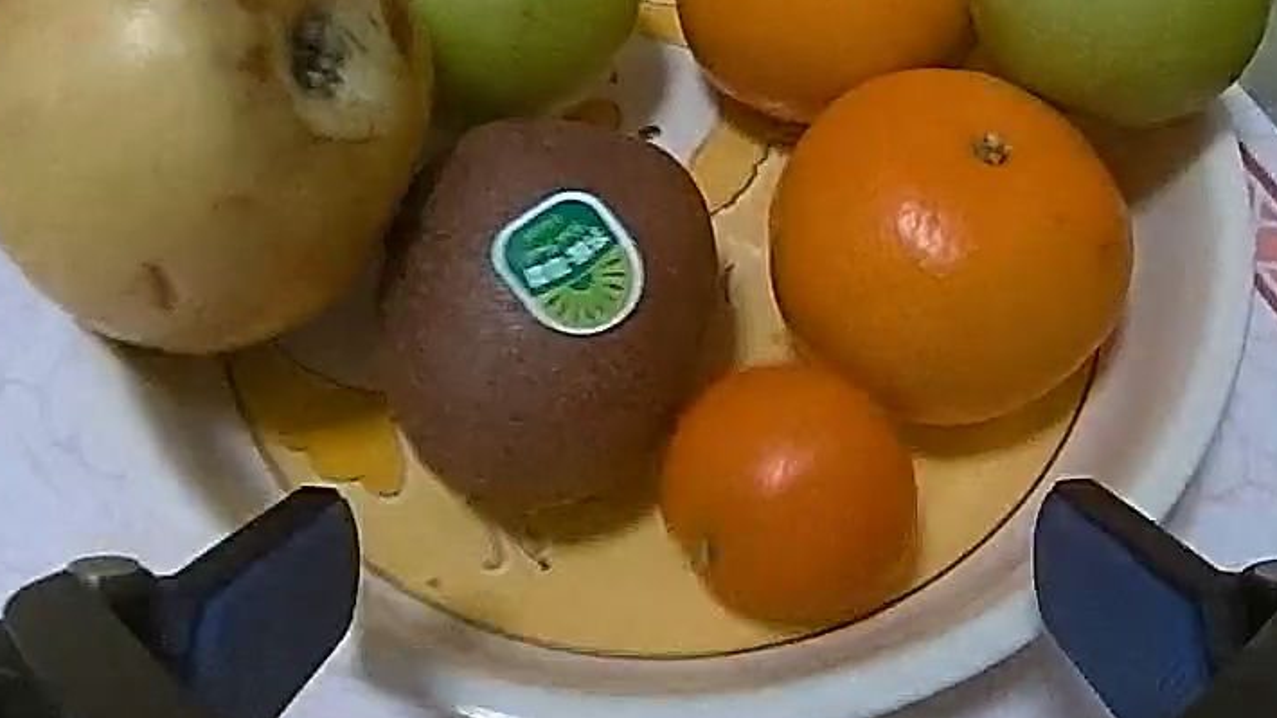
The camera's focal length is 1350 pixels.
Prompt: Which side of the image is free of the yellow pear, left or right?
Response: right

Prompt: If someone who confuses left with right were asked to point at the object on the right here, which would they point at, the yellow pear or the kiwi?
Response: the yellow pear

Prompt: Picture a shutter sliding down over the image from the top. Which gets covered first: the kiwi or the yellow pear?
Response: the yellow pear

